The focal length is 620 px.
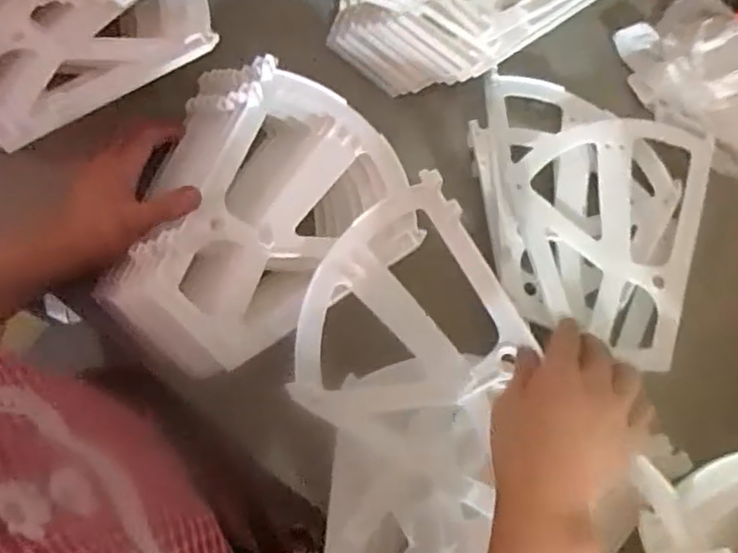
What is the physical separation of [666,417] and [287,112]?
1.541ft

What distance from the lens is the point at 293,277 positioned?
53.9 cm

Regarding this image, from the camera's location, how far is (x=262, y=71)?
0.565 meters

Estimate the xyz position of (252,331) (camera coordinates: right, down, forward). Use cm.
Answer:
(-9.5, 4.5, 49.5)

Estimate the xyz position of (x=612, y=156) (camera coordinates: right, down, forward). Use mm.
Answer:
(239, -119, 624)

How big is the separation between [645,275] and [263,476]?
0.393 metres

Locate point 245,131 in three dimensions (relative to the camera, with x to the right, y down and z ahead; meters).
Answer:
(-0.110, -0.129, 0.543)

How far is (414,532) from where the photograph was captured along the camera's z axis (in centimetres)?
45.7

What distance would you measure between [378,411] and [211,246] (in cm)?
19.7

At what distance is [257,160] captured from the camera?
588mm

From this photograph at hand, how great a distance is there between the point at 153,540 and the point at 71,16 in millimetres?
452

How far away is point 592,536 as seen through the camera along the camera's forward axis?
13.89 inches

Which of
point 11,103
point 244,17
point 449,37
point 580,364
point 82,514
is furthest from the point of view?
point 244,17

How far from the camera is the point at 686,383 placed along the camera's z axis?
24.44 inches

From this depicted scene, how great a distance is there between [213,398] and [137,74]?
29.1cm

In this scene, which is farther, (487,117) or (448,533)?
(487,117)

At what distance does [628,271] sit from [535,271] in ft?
0.284

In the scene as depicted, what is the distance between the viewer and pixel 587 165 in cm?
61.7

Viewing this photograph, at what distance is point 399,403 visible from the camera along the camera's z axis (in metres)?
0.475

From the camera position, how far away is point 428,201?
532mm

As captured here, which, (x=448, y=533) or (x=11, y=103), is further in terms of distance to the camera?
(x=11, y=103)

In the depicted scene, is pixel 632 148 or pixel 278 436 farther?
pixel 632 148

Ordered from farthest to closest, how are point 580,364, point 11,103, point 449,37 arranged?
point 449,37, point 11,103, point 580,364
